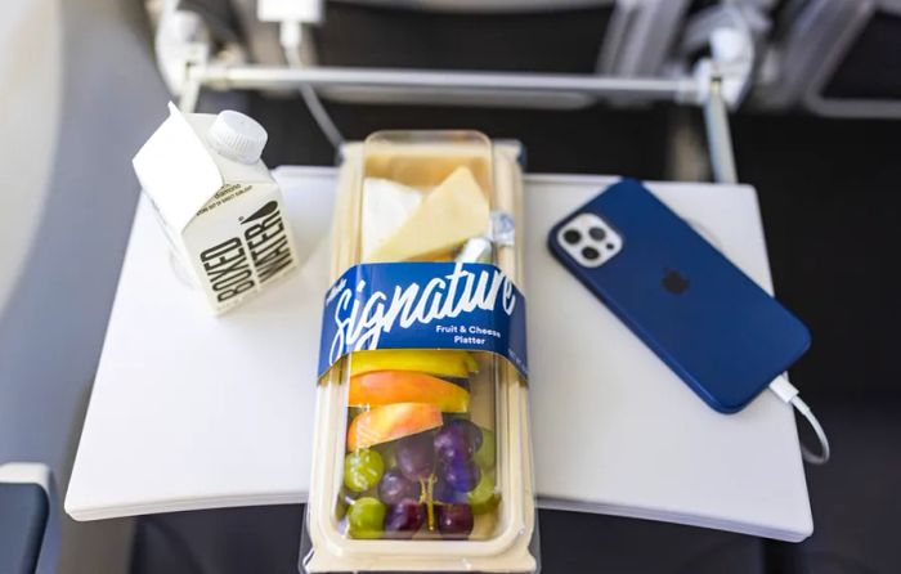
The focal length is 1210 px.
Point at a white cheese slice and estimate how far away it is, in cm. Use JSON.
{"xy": [440, 220], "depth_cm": 63.7}
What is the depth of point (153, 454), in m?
0.614
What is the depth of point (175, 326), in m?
0.650
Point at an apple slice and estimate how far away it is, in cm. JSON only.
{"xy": [415, 362], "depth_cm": 58.7}
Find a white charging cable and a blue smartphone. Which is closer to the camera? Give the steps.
White charging cable: at (308, 90), depth ≈ 86.7 cm
Blue smartphone: at (680, 295), depth ≈ 66.2 cm
Compare the depths: 66.2 < 86.7
Closer: blue smartphone
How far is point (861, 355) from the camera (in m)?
0.952
